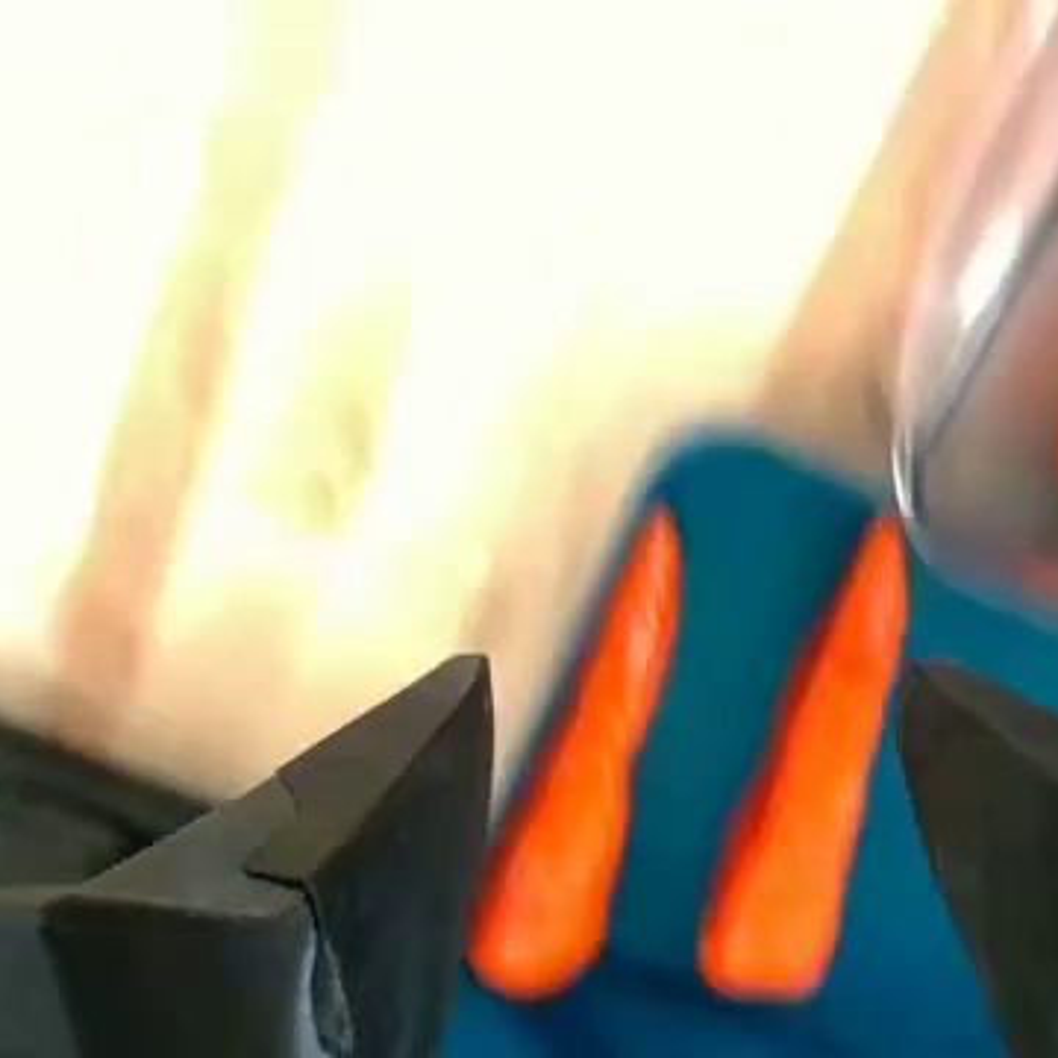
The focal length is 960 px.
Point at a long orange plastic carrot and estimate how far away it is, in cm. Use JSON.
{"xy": [771, 921], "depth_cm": 27.8}
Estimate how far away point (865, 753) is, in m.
0.27
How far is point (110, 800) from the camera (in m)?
0.28
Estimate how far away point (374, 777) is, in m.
0.07
